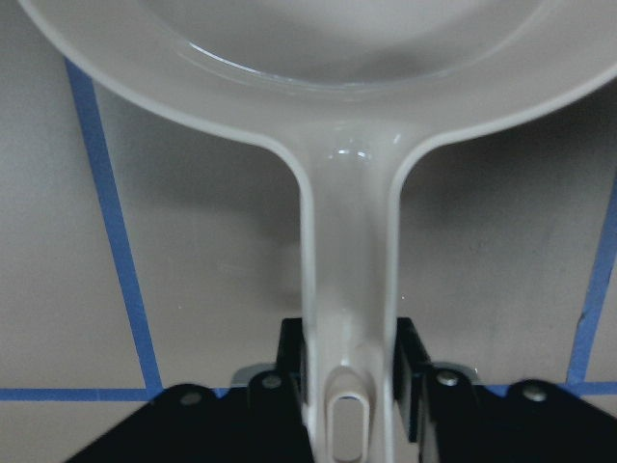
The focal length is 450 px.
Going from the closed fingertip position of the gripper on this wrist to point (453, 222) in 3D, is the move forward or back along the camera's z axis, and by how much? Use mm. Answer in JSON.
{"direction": "forward", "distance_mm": 53}

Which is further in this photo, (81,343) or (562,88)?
(81,343)

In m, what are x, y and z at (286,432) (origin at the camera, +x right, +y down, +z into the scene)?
(-0.005, 0.037, 0.083)

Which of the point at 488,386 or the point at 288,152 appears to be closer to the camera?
the point at 288,152

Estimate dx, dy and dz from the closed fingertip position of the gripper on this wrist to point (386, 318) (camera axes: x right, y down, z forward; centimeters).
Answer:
(1.3, -0.8, -0.4)

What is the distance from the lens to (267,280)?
22.7cm

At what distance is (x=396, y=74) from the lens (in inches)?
7.41

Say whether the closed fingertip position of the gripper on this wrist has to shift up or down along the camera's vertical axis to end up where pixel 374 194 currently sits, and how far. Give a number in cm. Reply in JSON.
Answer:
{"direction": "up", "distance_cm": 5.1}

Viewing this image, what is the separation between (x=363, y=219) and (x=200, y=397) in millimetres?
84

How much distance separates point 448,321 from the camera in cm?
23.5

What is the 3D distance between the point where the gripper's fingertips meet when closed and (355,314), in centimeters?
1.0

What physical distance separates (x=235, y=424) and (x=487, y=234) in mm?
157

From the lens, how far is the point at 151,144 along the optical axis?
200 millimetres

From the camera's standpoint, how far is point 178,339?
0.798ft

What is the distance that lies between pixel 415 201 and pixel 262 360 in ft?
0.395

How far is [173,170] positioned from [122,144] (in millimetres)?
24

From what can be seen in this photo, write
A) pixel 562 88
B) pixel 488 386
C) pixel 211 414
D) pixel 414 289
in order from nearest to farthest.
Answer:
pixel 211 414 < pixel 562 88 < pixel 414 289 < pixel 488 386

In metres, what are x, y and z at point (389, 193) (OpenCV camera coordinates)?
(0.025, -0.012, 0.151)

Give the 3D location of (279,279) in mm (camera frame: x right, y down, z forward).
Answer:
(-19, 25, 227)

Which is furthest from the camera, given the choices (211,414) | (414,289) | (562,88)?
(414,289)

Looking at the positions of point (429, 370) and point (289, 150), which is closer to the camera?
point (429, 370)

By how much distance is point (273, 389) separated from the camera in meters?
0.106

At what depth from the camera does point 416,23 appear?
0.581 feet

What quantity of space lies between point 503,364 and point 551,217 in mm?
87

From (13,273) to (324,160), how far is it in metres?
0.177

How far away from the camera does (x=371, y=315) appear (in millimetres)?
161

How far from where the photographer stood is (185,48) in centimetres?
18.1
